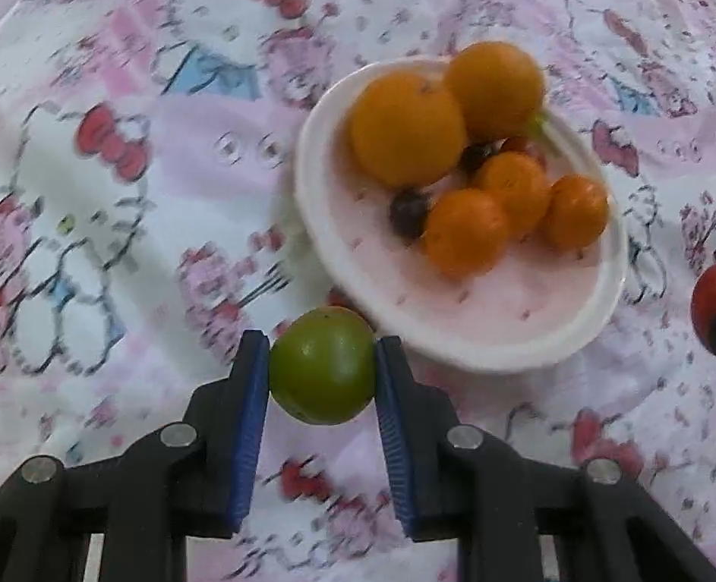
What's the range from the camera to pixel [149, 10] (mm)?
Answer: 228 mm.
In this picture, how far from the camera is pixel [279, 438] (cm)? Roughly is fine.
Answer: 20 cm.
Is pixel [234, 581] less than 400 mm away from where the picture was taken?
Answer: Yep.
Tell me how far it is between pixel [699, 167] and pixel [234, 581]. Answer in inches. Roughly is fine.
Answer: 17 in.
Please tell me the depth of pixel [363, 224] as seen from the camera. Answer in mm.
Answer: 239 mm.
